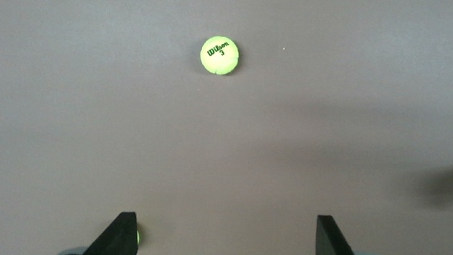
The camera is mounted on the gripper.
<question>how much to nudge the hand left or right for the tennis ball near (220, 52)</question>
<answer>3.5cm to the left</answer>
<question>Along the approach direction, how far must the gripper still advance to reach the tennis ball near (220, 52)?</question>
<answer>~37.6cm</answer>
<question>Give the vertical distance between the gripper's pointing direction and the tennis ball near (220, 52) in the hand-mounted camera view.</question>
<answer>14.1cm up</answer>
